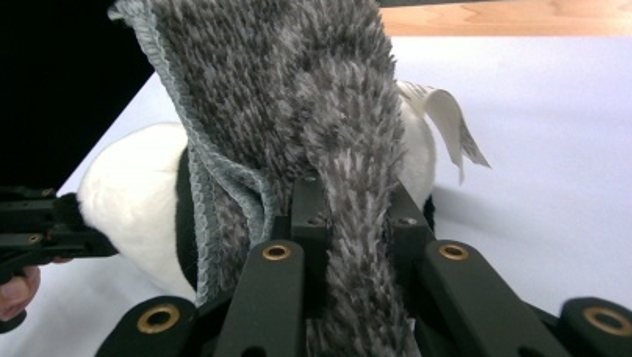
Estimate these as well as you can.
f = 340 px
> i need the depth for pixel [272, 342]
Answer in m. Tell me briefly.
Maybe 0.050 meters.
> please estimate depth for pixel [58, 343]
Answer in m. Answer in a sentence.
Its depth is about 0.337 meters.
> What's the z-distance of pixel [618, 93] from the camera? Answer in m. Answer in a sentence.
I'd estimate 0.223 meters.
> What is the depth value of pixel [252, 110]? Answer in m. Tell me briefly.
Somewhere near 0.116 meters.
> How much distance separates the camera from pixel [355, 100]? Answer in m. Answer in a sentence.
The depth is 0.094 meters.
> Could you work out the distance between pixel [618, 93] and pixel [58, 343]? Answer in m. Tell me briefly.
0.520 meters
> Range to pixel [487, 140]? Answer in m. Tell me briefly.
Depth: 0.247 meters.
